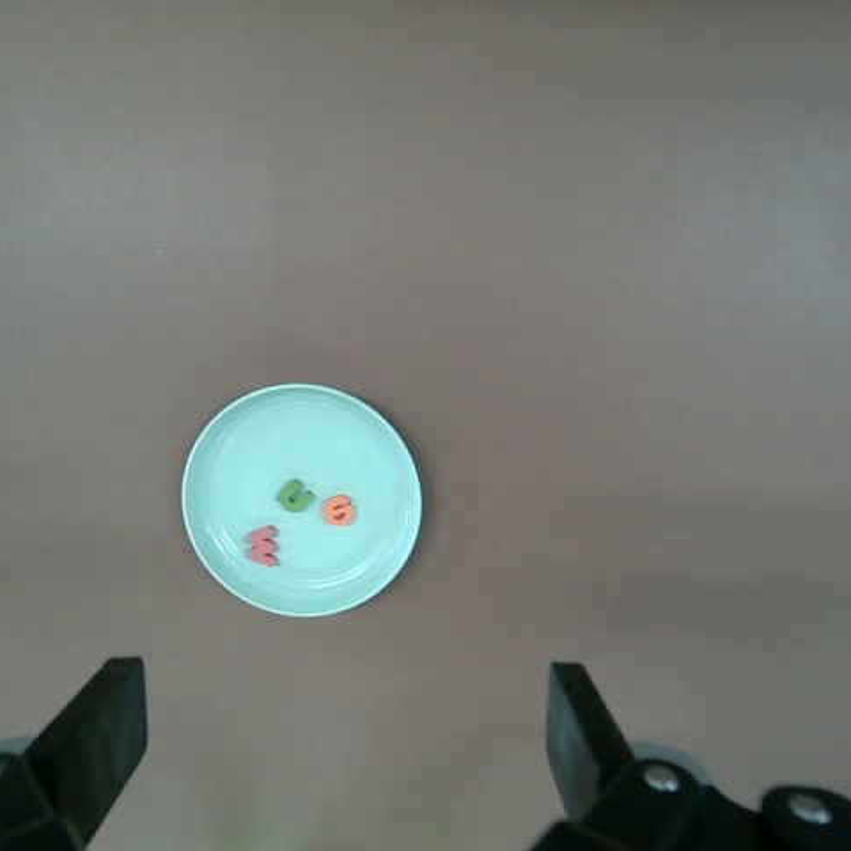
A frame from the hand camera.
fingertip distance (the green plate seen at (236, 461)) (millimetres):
438
